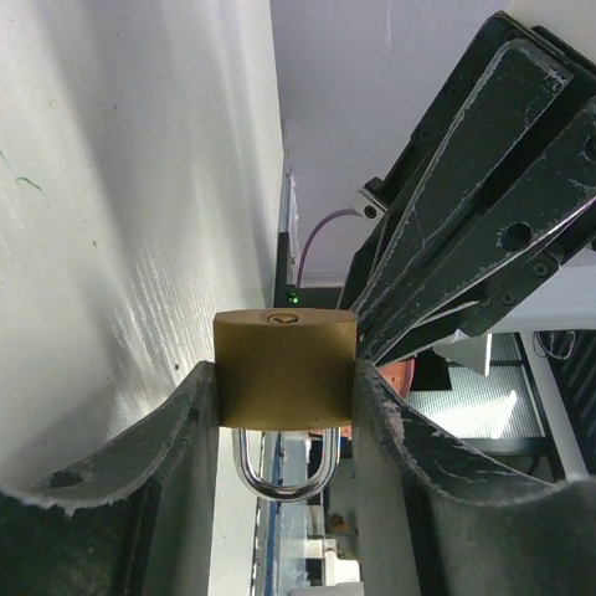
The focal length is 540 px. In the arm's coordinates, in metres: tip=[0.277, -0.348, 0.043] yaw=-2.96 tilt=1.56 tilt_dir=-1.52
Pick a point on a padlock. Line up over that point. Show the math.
Padlock: at (283, 347)
Going straight down, the gripper lands at: (151, 374)
Offset right in the picture ≈ -0.017 m (measured in the arm's xy plane; from this camera angle, the point appears right of the landing spot)
Offset up in the picture ≈ -0.002 m
Picture right, in the arm's axes = (cos(yaw), sin(yaw)) = (cos(-2.96), sin(-2.96)) = (-0.984, -0.181)
Picture up, in the arm's axes = (-sin(yaw), cos(yaw)) = (0.181, -0.984)
Move = offset right · picture right + offset up · picture up = -0.017 · (-0.984, -0.181) + (-0.002) · (0.181, -0.984) = (0.016, 0.005) m
New position = tip + move = (0.277, -0.348) + (0.016, 0.005) = (0.293, -0.343) m
Distance to move = √(0.016² + 0.005²) = 0.017 m
Lined up to begin with (within 0.02 m)? 0.017 < 0.02, so yes
